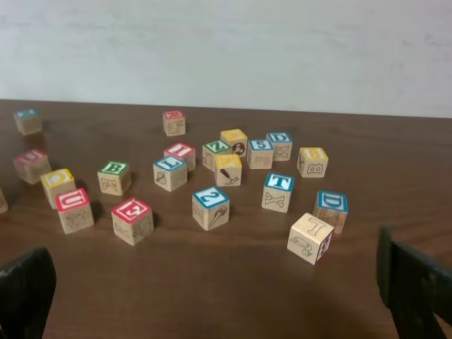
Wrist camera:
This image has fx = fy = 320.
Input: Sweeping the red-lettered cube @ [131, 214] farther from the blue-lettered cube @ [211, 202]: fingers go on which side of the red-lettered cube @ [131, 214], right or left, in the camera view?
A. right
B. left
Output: A.
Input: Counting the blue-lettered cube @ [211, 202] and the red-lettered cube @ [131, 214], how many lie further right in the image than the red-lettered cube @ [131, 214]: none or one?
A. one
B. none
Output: A.
